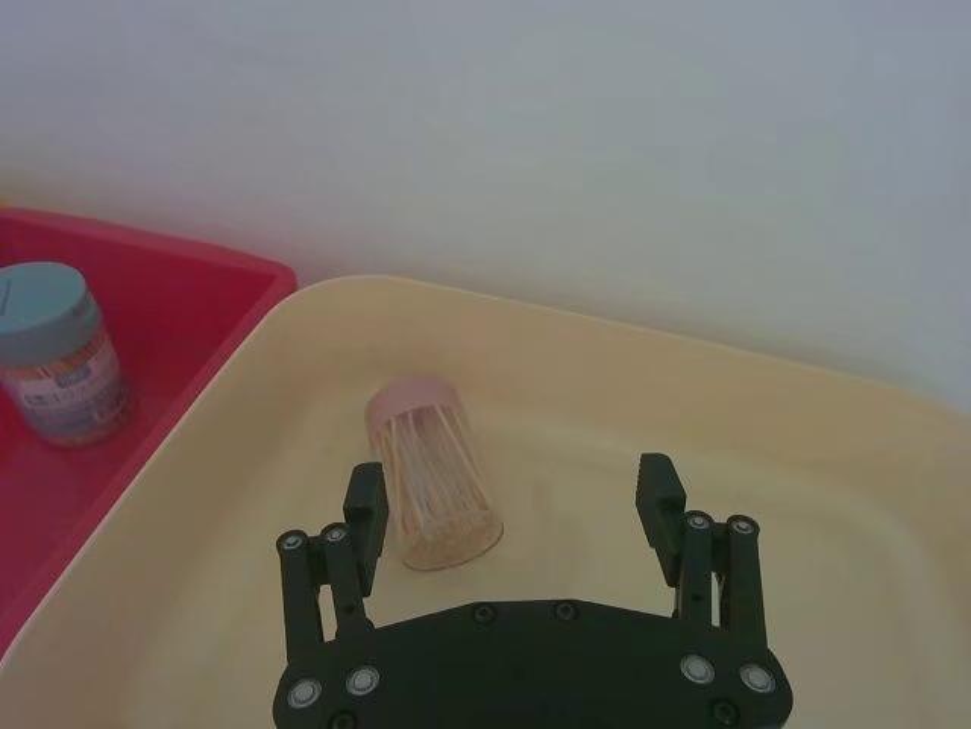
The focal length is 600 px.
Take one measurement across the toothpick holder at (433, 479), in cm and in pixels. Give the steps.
Real size ≈ 9.4 cm
Opposite edges: (407, 378), (458, 566)
Size in the image = sqrt((458 - 407)^2 + (566 - 378)^2) = 195 px
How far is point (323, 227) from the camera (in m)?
0.355
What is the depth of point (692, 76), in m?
0.248
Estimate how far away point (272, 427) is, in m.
0.296
